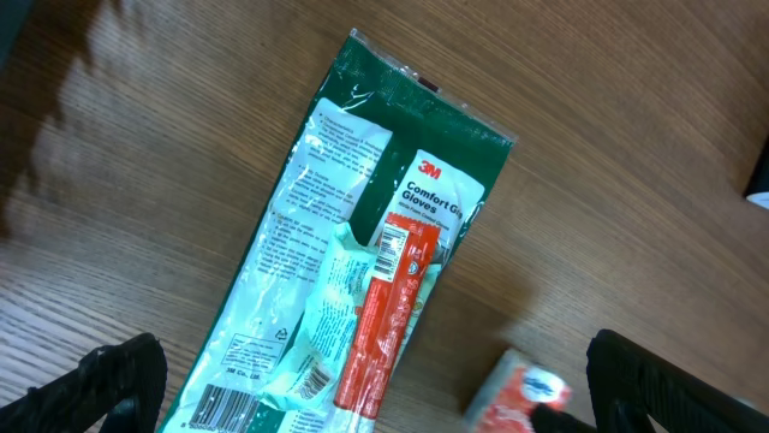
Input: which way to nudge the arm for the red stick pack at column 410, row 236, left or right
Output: Right.
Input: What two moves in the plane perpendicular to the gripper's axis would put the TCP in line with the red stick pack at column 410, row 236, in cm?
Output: Right: 1.5cm, down: 3.9cm.
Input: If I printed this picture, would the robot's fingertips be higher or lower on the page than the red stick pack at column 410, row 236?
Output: Lower.
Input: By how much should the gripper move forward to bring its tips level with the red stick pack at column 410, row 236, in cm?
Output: 13.1cm.
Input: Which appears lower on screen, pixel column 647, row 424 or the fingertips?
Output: Pixel column 647, row 424.
